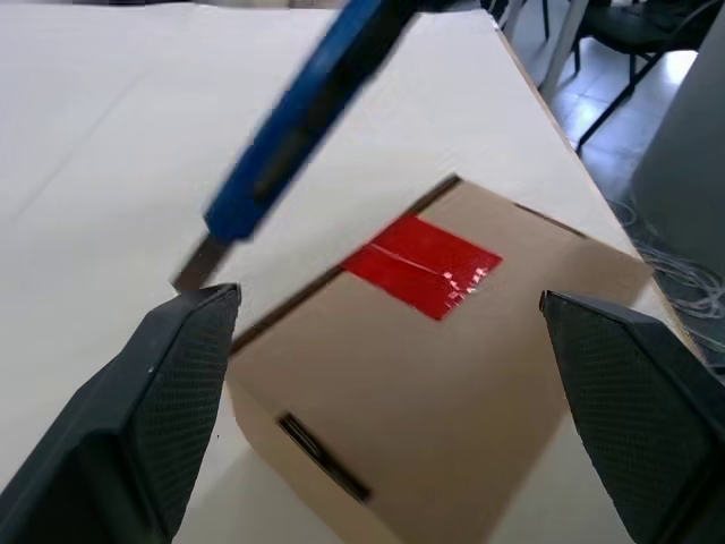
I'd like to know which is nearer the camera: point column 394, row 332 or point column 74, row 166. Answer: point column 394, row 332
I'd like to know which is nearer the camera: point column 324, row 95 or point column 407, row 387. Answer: point column 324, row 95
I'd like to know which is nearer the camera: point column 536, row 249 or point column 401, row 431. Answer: point column 401, row 431
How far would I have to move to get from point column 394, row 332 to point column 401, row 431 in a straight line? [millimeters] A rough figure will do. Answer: 34
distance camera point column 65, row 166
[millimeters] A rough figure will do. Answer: 313
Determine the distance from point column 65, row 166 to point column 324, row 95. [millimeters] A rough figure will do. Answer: 303
